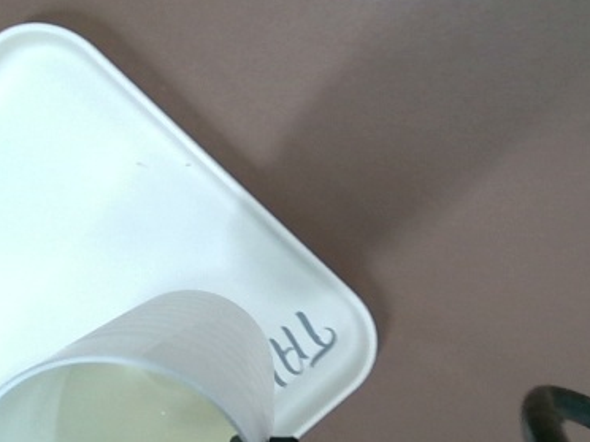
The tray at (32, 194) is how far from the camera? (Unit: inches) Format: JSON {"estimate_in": 11.1}
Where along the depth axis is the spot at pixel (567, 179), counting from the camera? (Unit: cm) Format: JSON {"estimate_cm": 26.9}
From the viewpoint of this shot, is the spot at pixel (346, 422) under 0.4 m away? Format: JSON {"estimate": true}
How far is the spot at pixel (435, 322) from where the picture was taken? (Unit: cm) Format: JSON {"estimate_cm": 28.9}
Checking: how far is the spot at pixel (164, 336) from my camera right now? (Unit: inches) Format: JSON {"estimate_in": 6.8}
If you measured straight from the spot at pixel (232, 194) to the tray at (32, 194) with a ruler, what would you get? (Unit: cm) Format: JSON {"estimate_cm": 9.2}
